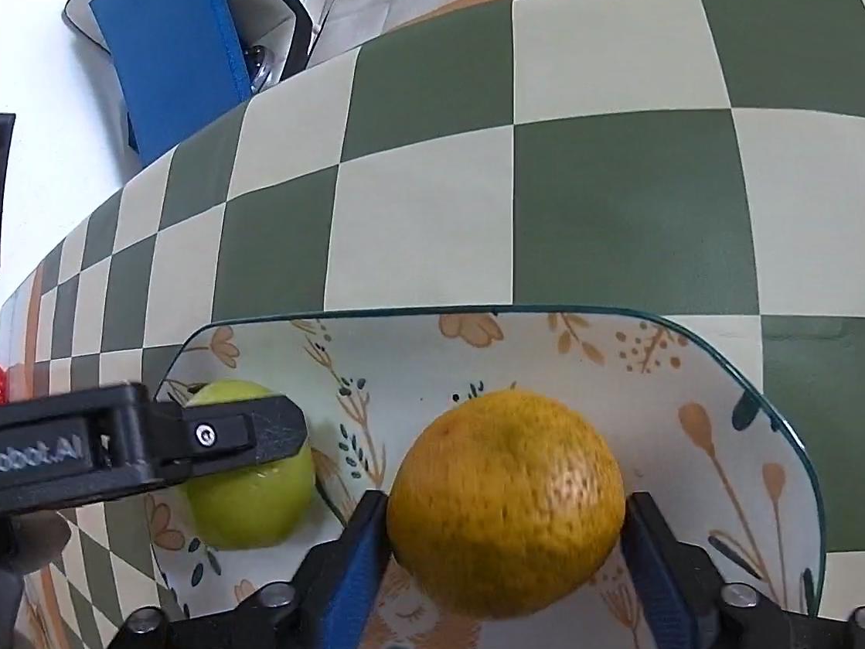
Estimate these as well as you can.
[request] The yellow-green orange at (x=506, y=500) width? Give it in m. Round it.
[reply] 0.05 meters
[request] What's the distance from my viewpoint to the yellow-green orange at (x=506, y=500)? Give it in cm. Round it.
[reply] 9 centimeters
